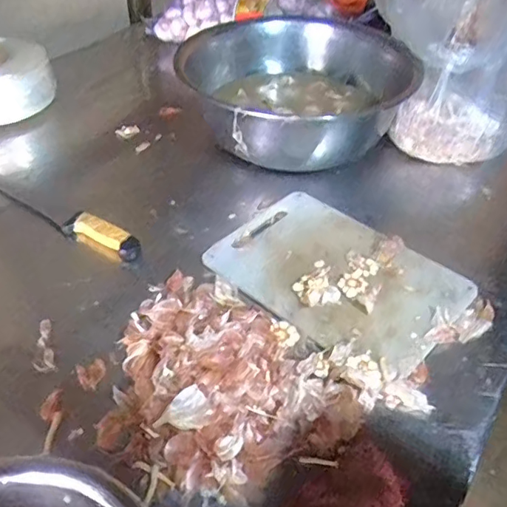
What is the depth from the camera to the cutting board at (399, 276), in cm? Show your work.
Opposite edges: (221, 239), (432, 349)
Real size across the view ≈ 35.4 cm
Apparent size = √((432 - 221)² + (349 - 239)²) = 238 px
Focal length ≈ 520 px
Distance = focal length · real size / apparent size = 520 · 35.4 / 238 = 77.3 cm
